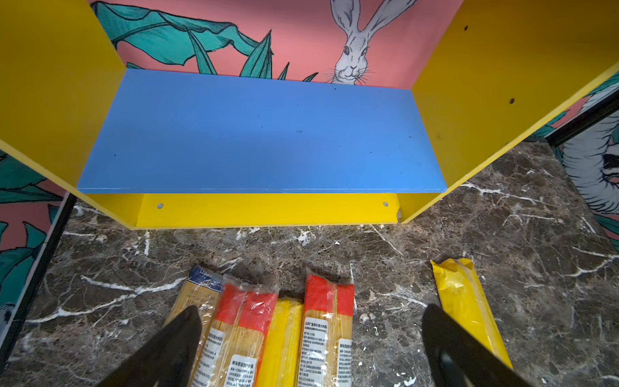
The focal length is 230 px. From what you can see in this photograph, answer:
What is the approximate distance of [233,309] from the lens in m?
0.32

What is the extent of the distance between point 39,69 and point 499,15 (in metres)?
0.50

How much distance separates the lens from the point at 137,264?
1.227 feet

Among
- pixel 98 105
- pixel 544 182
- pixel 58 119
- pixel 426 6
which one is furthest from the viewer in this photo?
pixel 544 182

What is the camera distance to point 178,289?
1.205 ft

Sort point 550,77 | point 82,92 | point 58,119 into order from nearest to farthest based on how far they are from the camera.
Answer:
point 550,77, point 58,119, point 82,92

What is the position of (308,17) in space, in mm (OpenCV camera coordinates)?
(-1, -277, 378)

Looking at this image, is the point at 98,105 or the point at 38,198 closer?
the point at 98,105

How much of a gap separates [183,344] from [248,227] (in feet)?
1.14

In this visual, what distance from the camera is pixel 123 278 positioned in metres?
0.36

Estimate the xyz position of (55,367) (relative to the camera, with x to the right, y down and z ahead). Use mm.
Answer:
(-335, 215, 309)

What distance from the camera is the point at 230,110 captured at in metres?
0.35

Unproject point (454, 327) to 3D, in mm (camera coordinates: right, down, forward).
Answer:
(50, 43, 79)

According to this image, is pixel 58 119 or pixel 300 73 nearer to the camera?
pixel 58 119

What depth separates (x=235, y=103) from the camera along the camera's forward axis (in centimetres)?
35.7

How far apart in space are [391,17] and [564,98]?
11.44 inches

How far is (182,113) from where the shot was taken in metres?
0.34

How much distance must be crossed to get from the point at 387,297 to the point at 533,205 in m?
0.44

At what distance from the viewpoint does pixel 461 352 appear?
0.07 meters

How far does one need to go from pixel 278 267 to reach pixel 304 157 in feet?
0.62

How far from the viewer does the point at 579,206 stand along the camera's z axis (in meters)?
0.56

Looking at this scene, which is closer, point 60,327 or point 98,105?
point 98,105

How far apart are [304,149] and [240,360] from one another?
10.84 inches
